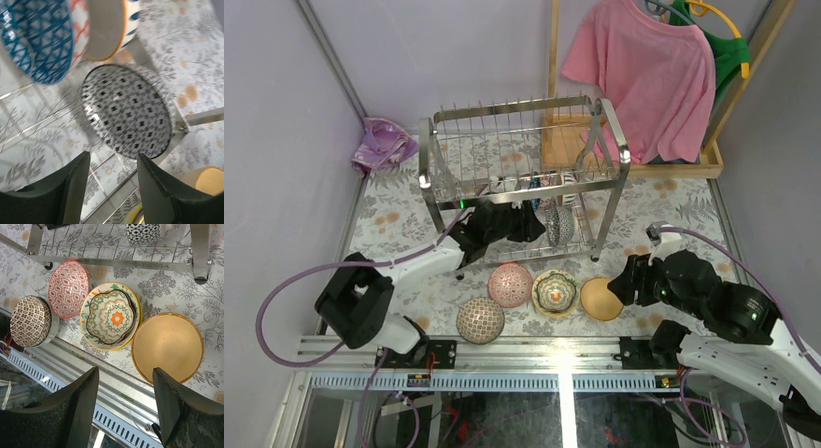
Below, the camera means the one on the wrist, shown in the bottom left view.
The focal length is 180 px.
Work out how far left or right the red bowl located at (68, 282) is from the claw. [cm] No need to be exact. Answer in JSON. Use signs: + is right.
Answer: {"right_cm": -13}
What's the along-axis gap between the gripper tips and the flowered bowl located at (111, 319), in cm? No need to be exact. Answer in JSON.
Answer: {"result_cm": 18}
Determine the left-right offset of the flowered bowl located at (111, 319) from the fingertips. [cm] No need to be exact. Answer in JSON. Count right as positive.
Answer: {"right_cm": -3}
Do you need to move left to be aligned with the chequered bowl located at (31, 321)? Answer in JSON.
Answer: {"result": true}
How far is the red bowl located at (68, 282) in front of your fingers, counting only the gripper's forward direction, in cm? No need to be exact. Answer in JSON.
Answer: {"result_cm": 27}
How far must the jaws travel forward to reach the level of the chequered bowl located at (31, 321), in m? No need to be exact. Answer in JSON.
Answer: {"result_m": 0.20}
